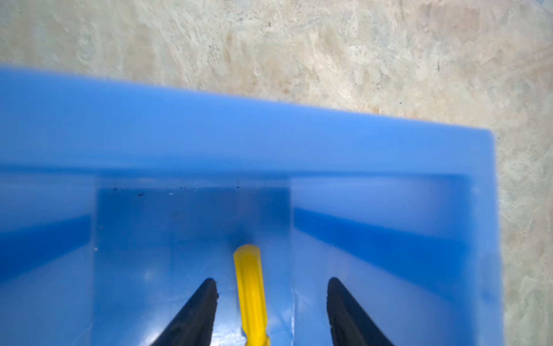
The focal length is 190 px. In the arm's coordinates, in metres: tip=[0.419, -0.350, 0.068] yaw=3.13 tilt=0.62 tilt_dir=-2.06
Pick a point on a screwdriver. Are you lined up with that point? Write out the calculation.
Screwdriver: pixel (251, 293)
Spot straight below the gripper: (255, 264)
Error right in the image ≈ -0.004 m
Error up in the image ≈ -0.015 m
Image right, in the arm's axes = (cos(yaw), sin(yaw)) = (cos(3.13), sin(3.13)) = (-1.000, 0.012)
Image up, in the arm's axes = (-sin(yaw), cos(yaw)) = (-0.012, -1.000)
Move = error right × image right + error up × image up = -0.004 × (-1.000, 0.012) + (-0.015) × (-0.012, -1.000) = (0.004, 0.015) m
New position = tip + move = (0.419, -0.350) + (0.004, 0.015) = (0.423, -0.335) m
Distance to move = √(0.004² + 0.015²) = 0.016 m
Lined up (within 0.02 m)? 0.016 < 0.02, so yes
